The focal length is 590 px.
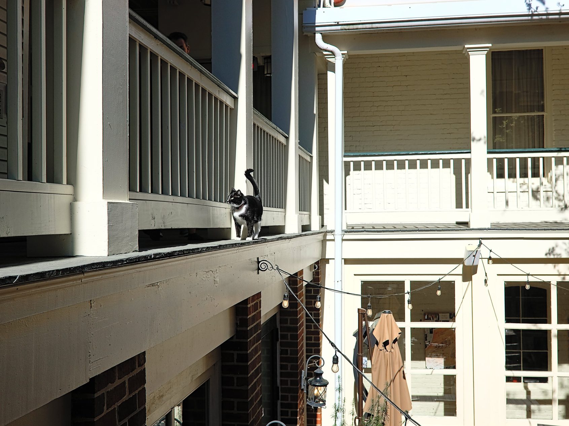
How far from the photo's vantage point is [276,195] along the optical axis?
5.49 m

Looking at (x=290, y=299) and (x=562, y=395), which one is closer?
(x=290, y=299)

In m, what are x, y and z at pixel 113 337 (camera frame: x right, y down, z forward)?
(-0.53, 0.39, 1.84)

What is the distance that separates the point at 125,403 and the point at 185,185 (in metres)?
1.22

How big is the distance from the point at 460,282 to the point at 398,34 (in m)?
3.50

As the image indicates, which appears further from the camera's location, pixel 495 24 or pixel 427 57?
pixel 427 57

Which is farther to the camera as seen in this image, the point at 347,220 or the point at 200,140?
the point at 347,220

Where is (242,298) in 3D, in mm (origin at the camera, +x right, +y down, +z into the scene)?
(-256, 517, 3575)

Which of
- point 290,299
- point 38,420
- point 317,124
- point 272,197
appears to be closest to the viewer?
point 38,420

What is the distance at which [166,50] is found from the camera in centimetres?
272

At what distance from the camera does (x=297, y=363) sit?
6.68 m

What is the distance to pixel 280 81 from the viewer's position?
6195 millimetres

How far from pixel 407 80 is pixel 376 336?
5450 mm

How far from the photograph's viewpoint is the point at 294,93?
6321 mm

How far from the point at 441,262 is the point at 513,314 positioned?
337 cm

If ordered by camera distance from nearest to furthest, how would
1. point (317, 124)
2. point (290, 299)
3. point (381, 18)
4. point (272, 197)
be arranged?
point (272, 197) < point (290, 299) < point (381, 18) < point (317, 124)

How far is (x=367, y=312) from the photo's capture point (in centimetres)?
538

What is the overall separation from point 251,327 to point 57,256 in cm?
244

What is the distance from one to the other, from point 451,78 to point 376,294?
13.2ft

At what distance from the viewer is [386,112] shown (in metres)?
10.5

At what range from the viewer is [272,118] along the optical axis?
610 centimetres

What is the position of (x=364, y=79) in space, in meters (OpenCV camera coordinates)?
(1.42, -2.38, 10.53)

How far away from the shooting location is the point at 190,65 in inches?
121
